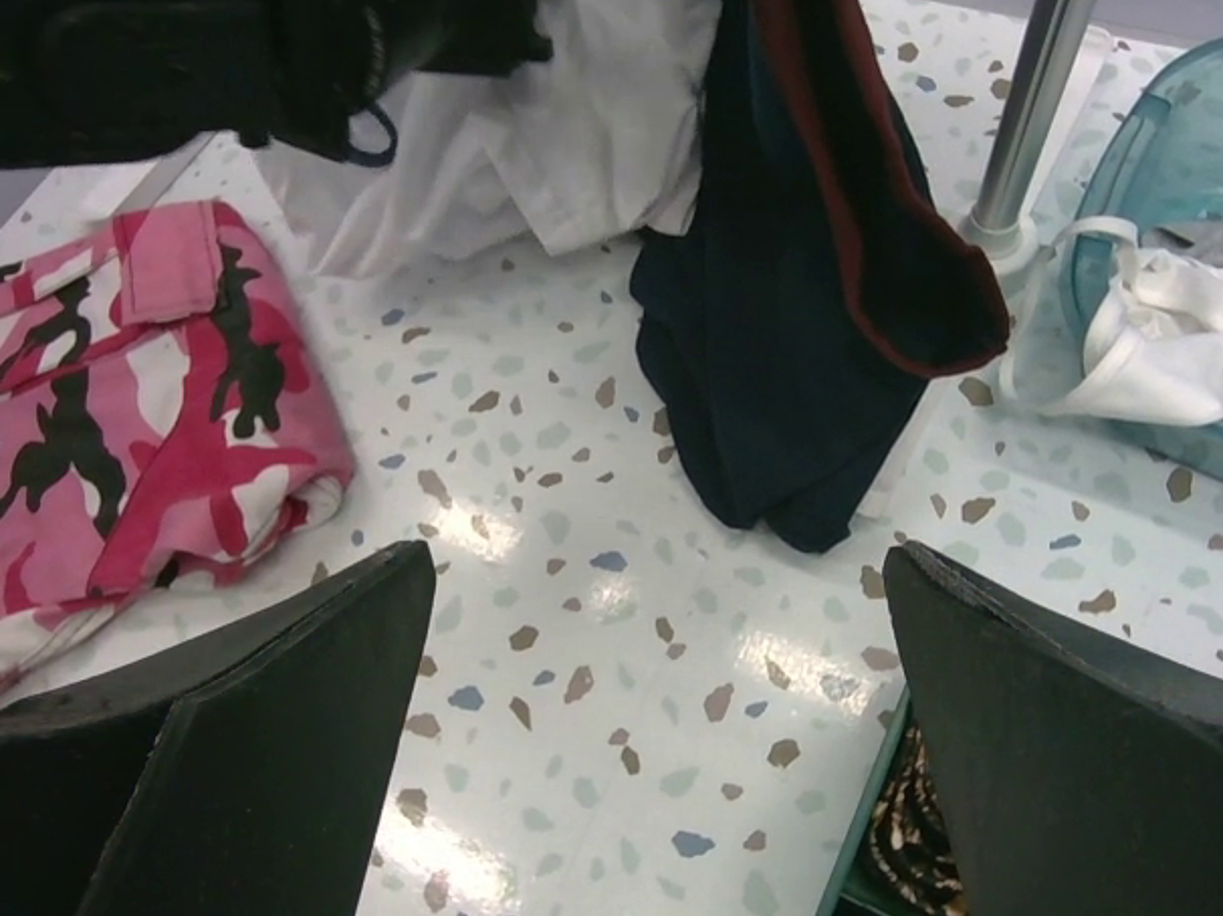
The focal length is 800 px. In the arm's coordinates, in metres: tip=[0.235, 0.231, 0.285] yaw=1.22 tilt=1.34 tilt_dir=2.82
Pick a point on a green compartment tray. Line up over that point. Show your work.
Green compartment tray: at (850, 886)
Spot straight below the gripper: (735, 745)
Gap right in the picture ≈ 0.045 m
Gap up in the picture ≈ -0.060 m
Picture right, in the arm's axes = (cos(yaw), sin(yaw)) = (cos(1.22), sin(1.22)) = (0.344, 0.939)
Picture up, in the arm's axes = (-sin(yaw), cos(yaw)) = (-0.939, 0.344)
Move = gap right × picture right + gap up × picture up = 0.045 × (0.344, 0.939) + (-0.060) × (-0.939, 0.344) = (0.072, 0.022) m
Target = tip + move = (0.235, 0.231) + (0.072, 0.022) = (0.307, 0.253) m
Length of the move = √(0.072² + 0.022²) = 0.075 m
Lined up before the move (within 0.02 m)? 0.075 ≥ 0.02, so no
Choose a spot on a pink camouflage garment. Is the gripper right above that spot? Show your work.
Pink camouflage garment: at (172, 438)
Spot straight below the gripper: (735, 745)
Gap right in the picture ≈ -0.315 m
Gap up in the picture ≈ 0.165 m
Picture right, in the arm's axes = (cos(yaw), sin(yaw)) = (cos(1.22), sin(1.22)) = (0.344, 0.939)
Picture up, in the arm's axes = (-sin(yaw), cos(yaw)) = (-0.939, 0.344)
Move = gap right × picture right + gap up × picture up = -0.315 × (0.344, 0.939) + 0.165 × (-0.939, 0.344) = (-0.263, -0.239) m
Target = tip + move = (0.235, 0.231) + (-0.263, -0.239) = (-0.028, -0.008) m
Length of the move = √((-0.263)² + (-0.239)²) = 0.355 m
Lined up (within 0.02 m)? 0.355 ≥ 0.02, so no
